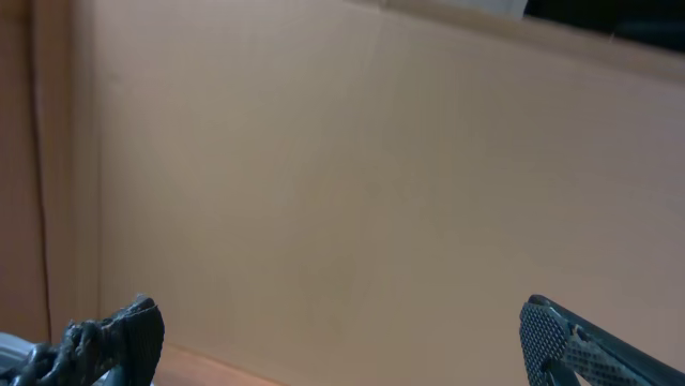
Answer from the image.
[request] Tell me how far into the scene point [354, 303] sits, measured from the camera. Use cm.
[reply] roughly 65.4cm
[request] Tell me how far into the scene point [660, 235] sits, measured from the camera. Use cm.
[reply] roughly 51.3cm
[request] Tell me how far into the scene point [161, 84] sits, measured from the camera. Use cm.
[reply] roughly 60.6cm
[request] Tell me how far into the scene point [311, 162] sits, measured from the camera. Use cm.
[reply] roughly 59.1cm
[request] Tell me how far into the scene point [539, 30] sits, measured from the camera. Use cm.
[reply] roughly 47.7cm
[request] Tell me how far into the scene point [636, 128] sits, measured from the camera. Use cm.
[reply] roughly 48.3cm
